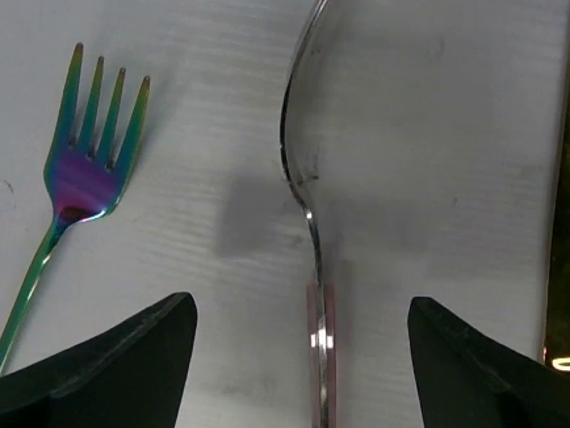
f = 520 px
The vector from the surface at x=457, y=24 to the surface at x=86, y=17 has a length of 3.8in.
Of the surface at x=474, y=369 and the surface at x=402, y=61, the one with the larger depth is the surface at x=402, y=61.
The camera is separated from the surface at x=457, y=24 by 4.9in.
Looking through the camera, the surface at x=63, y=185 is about 6.3in away.
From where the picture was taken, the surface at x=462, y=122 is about 5.3in away.
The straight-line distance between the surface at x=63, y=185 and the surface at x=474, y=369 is 5.1in.
